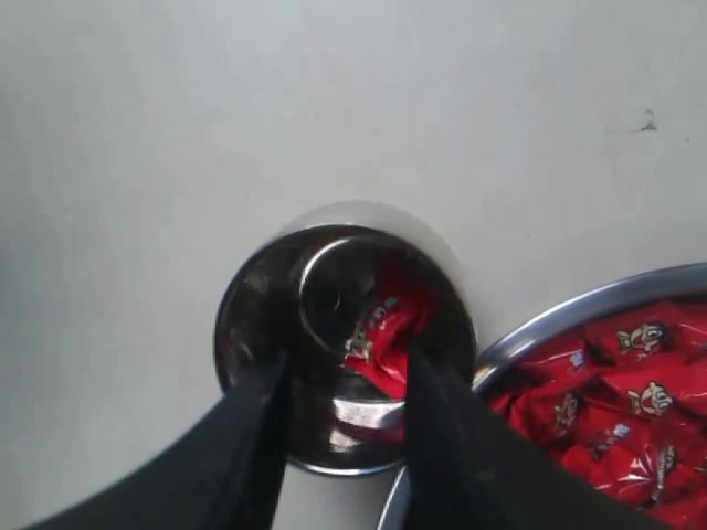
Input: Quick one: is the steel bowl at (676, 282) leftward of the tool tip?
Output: no
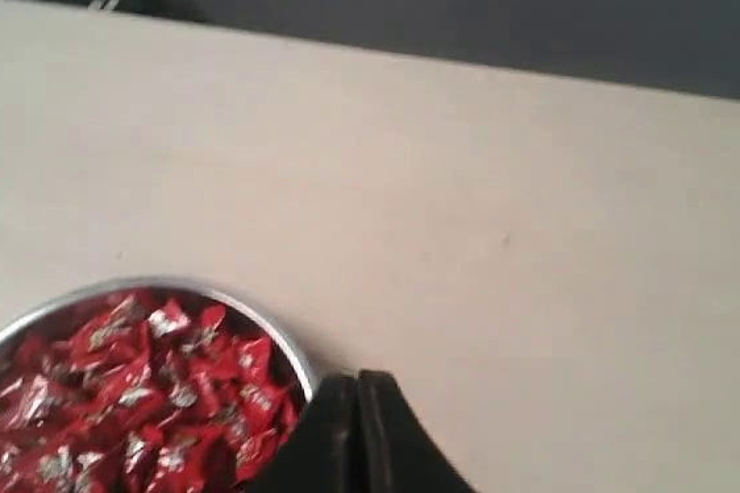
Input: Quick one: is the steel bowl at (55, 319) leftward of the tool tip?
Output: yes
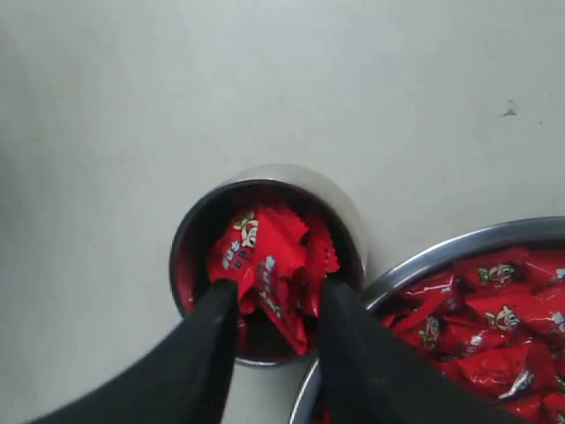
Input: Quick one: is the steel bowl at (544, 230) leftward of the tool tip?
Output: no
